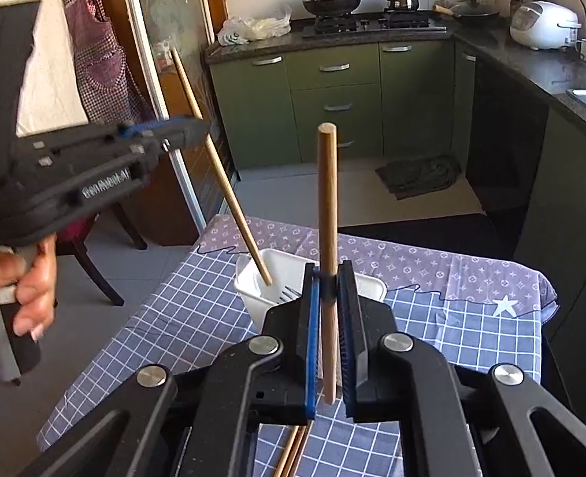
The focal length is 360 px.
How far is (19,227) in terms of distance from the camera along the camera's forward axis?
0.368 ft

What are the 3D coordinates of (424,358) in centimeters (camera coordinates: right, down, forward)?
(2.9, 2.7, 7.3)

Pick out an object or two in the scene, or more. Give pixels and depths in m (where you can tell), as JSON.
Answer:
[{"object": "checked tablecloth", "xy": [442, 341]}, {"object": "white utensil basket", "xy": [252, 298], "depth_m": 0.338}]

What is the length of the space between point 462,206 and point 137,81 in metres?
1.559

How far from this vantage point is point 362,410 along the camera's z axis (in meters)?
0.070

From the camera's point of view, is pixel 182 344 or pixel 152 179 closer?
pixel 182 344

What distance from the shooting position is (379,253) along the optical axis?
1.830 ft

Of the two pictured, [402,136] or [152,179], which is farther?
[402,136]

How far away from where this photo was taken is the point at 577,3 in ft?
3.036

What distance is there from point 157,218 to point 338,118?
1.054 meters

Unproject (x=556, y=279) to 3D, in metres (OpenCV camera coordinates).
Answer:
(0.795, 0.155, 0.871)

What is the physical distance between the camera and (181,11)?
1337mm

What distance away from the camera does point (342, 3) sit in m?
1.489

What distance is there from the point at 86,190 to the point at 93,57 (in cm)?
126.3

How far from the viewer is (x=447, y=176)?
1786 mm

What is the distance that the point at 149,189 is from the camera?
4.939 ft

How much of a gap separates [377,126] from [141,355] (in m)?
1.665

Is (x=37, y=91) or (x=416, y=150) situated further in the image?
(x=416, y=150)
